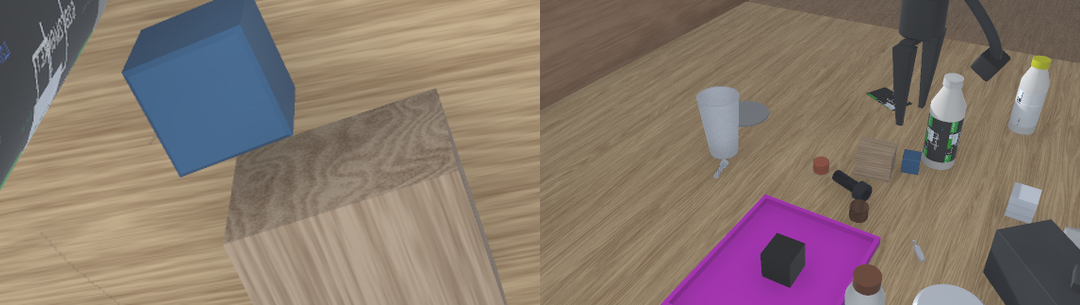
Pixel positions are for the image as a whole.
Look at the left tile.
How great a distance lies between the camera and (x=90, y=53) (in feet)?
0.782

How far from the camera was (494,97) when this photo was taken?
9.40 inches

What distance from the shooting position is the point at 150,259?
267 mm

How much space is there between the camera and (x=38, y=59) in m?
0.167

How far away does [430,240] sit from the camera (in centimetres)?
20.9

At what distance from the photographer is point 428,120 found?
8.85 inches

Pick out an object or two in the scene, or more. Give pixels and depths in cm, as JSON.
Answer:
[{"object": "block", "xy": [212, 83], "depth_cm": 20.9}]

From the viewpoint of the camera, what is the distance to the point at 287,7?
0.755 ft
